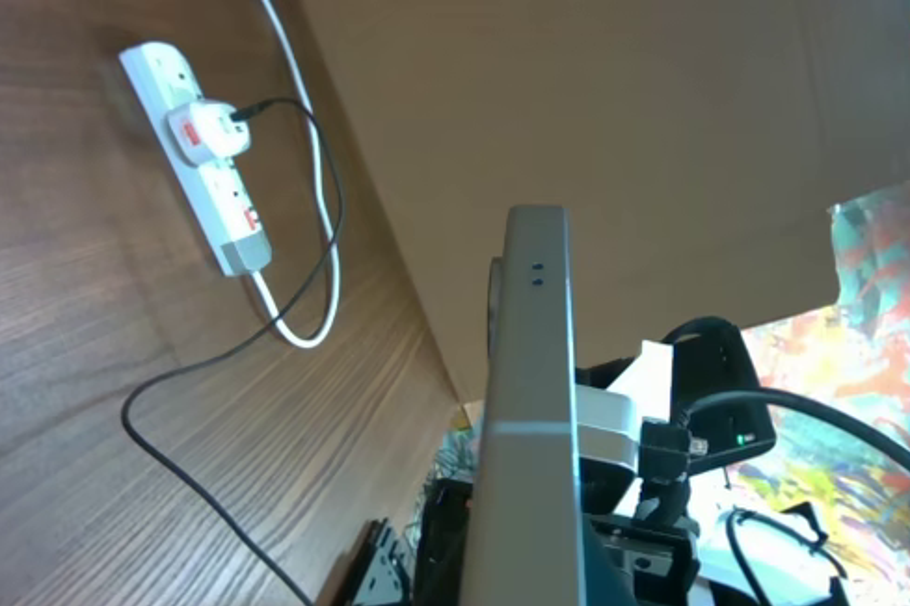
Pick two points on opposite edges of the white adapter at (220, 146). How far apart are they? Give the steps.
Real span ≈ 6.9 cm
Edges: (174, 168), (248, 133)
Apparent span = √((248 − 174)² + (168 − 133)²) = 82 px
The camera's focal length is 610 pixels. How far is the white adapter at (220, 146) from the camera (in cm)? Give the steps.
Depth = focal length × real span / apparent span = 610 × 6.9 / 82 = 51.3 cm
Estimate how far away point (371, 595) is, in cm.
62.3
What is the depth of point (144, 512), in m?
0.415
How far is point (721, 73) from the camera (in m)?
0.846
